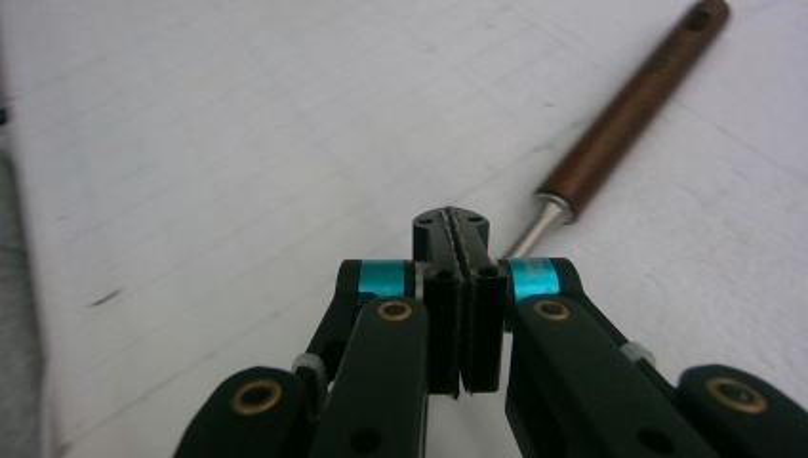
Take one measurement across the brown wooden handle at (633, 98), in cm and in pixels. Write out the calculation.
Real size ~ 1.4 cm
Edges: (623, 90), (652, 115)
Size in pixels = sqrt((652 - 623)**2 + (115 - 90)**2) = 38 px
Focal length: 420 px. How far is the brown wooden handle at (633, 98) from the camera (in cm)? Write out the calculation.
Depth = focal length * real size / size in pixels = 420 * 1.4 / 38 = 15.5 cm
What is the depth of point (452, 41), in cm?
20.0
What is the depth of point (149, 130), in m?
0.195
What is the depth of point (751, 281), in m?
0.125
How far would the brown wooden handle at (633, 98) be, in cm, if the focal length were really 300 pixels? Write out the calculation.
Depth = focal length * real size / size in pixels = 300 * 1.4 / 38 = 11.1 cm
